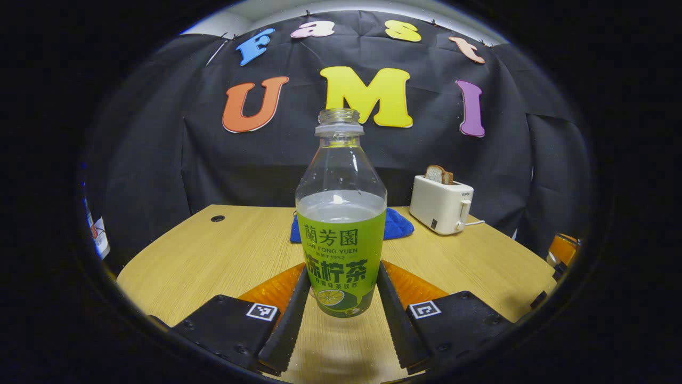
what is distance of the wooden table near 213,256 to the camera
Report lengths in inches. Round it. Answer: 11 inches.
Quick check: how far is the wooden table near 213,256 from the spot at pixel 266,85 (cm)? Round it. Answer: 67 centimetres.
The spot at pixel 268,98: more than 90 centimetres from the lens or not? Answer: No.
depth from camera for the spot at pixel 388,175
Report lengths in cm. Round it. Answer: 55 centimetres.
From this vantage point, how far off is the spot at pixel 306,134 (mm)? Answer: 527 millimetres.
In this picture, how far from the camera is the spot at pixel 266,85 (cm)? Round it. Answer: 48 centimetres.
